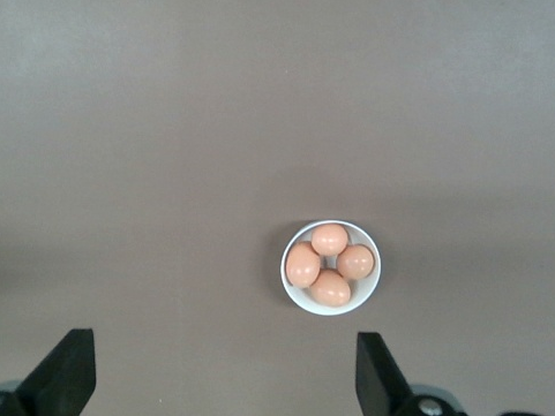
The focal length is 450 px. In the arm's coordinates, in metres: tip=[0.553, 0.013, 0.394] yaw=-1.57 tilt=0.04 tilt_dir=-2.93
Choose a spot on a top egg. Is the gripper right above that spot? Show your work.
Top egg: pixel (329, 241)
Where the gripper would land: (244, 178)
Offset right in the image ≈ 0.097 m
Offset up in the image ≈ -0.067 m
Image right, in the arm's axes = (cos(yaw), sin(yaw)) = (cos(-1.57), sin(-1.57)) = (0.001, -1.000)
Image up, in the arm's axes = (-sin(yaw), cos(yaw)) = (1.000, 0.001)
Move = offset right · image right + offset up · image up = 0.097 · (0.001, -1.000) + (-0.067) · (1.000, 0.001) = (-0.067, -0.097) m
New position = tip + move = (0.553, 0.013) + (-0.067, -0.097) = (0.486, -0.084) m
Length of the move = √((-0.067)² + (-0.097)²) = 0.118 m
Lined up (within 0.02 m)? 0.118 ≥ 0.02, so no
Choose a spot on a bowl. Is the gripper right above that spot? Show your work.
Bowl: pixel (362, 287)
Where the gripper would land: (244, 178)
Offset right in the image ≈ 0.144 m
Offset up in the image ≈ -0.133 m
Image right, in the arm's axes = (cos(yaw), sin(yaw)) = (cos(-1.57), sin(-1.57)) = (0.001, -1.000)
Image up, in the arm's axes = (-sin(yaw), cos(yaw)) = (1.000, 0.001)
Move = offset right · image right + offset up · image up = 0.144 · (0.001, -1.000) + (-0.133) · (1.000, 0.001) = (-0.133, -0.144) m
New position = tip + move = (0.553, 0.013) + (-0.133, -0.144) = (0.420, -0.131) m
Length of the move = √((-0.133)² + (-0.144)²) = 0.196 m
Lined up (within 0.02 m)? 0.196 ≥ 0.02, so no
